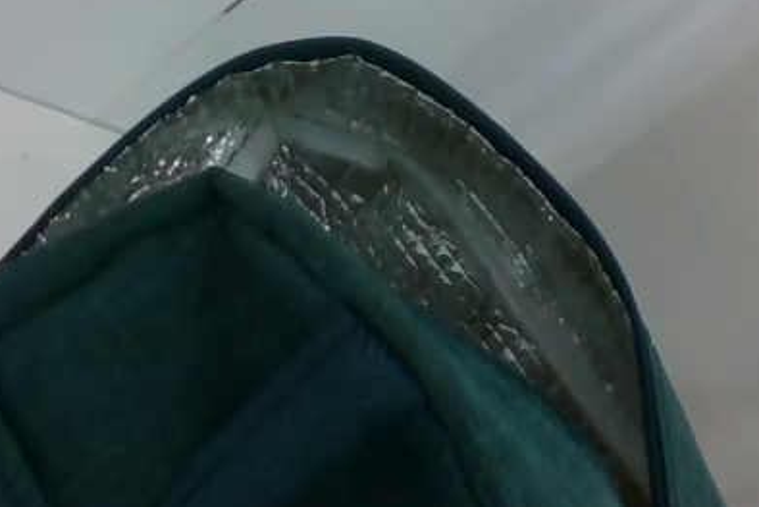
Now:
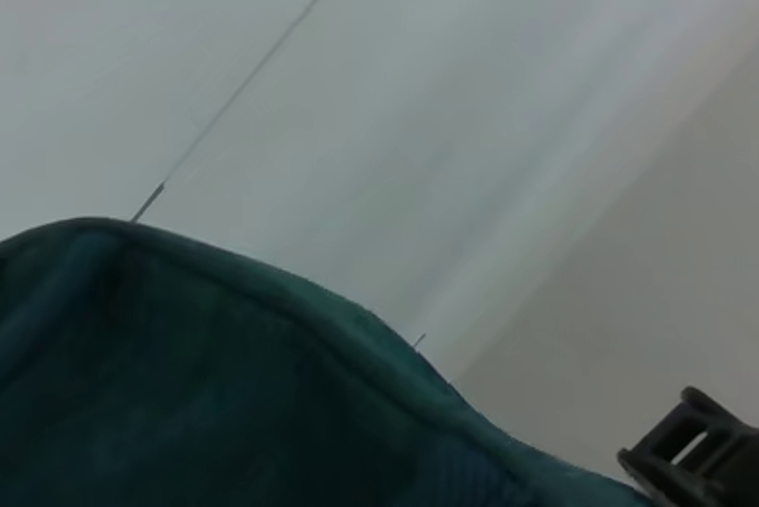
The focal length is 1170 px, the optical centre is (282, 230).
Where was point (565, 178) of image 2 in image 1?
[700, 35]
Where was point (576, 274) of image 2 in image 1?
[675, 137]
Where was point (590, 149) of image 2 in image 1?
[736, 8]
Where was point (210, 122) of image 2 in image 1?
out of view
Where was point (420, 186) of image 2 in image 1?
[551, 16]
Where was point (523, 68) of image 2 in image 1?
out of view
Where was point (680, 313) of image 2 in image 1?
out of view
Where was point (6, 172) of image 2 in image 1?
out of view
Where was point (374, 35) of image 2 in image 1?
out of view
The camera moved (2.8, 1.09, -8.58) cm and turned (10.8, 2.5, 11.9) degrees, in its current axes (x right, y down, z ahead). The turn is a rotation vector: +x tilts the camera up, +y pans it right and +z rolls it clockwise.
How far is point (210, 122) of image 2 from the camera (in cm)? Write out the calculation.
Match in image 1: out of view, so can't triangulate
Depth by eye ≈ 71.1 cm
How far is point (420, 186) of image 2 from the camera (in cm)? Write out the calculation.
Match in image 1: (551, 16)
Lens distortion: small
Corrected for the turn = (551, 16) rotated by (-10.8, -2.5, -11.9) degrees = (467, 194)
Shift in x = 467 − 420 = 47 px
Pixels from centre = 467 − 282 = 185 px
Depth = (focal length × move right − pixels from centre × move ahead) / shift = (1170 × 2.8 − 185 × (-8.58)) / 47 = (3276 − (-1587.3)) / 47 = 4863.3 / 47 = 103.5 cm
